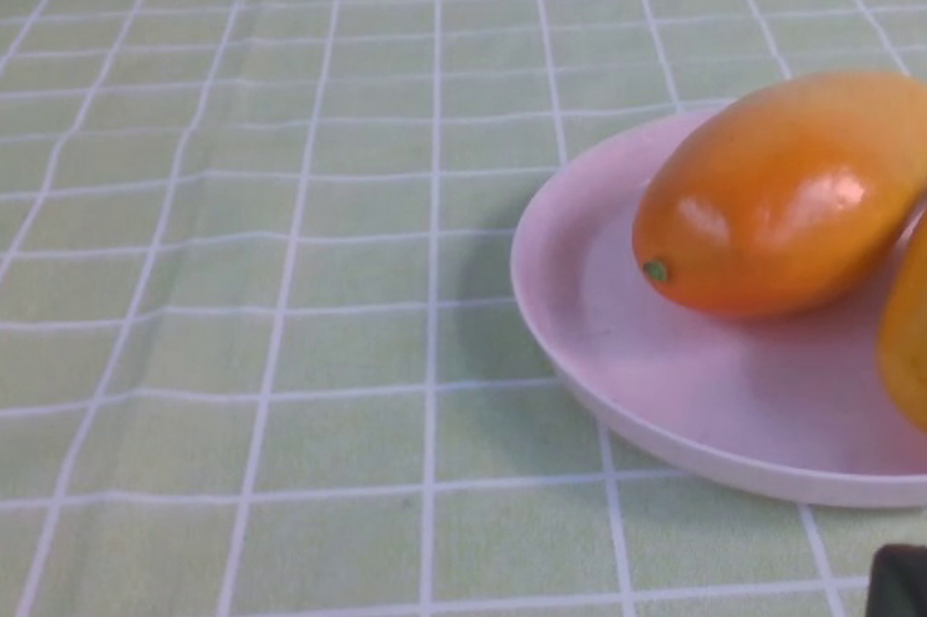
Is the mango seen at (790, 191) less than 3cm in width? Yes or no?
no
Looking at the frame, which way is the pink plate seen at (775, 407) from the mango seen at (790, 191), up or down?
down
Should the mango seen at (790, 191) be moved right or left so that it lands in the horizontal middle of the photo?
left
